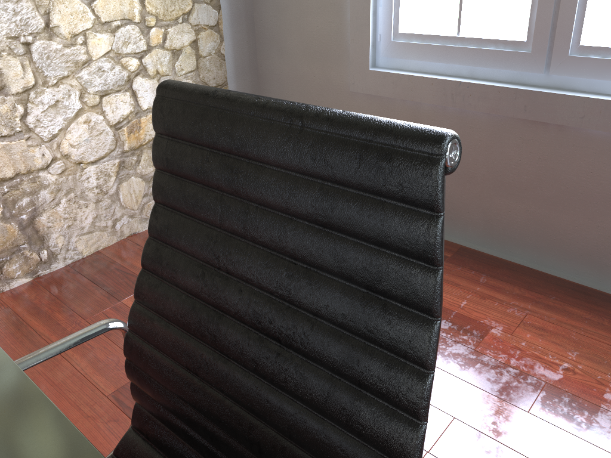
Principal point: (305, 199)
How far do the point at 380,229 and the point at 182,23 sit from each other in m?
2.14

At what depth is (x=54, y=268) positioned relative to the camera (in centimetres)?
221

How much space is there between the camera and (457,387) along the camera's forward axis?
5.07 ft

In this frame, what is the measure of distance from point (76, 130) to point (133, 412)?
156 cm

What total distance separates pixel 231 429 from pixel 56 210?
1.77 meters

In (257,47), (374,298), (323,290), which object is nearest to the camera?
(374,298)

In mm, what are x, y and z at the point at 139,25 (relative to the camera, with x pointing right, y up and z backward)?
(-702, 739, -2240)

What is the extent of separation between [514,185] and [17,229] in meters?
1.97

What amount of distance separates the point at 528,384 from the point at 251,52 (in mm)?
2026

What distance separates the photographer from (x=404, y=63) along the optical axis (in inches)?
91.8

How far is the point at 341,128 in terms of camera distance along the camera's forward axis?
0.52 m

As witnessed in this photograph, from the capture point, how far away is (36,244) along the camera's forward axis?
213cm

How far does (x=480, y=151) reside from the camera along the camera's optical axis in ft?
7.05

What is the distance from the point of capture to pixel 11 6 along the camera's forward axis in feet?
6.08

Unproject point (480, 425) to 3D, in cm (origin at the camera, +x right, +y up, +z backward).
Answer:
(47, -61, -142)

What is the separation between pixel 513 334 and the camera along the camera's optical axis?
1.75 meters

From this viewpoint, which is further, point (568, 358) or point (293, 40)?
point (293, 40)

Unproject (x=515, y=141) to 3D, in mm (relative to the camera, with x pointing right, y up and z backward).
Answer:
(808, 223, -2035)

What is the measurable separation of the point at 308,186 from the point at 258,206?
9cm

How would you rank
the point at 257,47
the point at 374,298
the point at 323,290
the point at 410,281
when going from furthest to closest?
the point at 257,47, the point at 323,290, the point at 374,298, the point at 410,281

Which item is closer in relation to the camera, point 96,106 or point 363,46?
point 96,106

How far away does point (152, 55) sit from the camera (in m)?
2.31

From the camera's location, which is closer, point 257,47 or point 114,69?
point 114,69
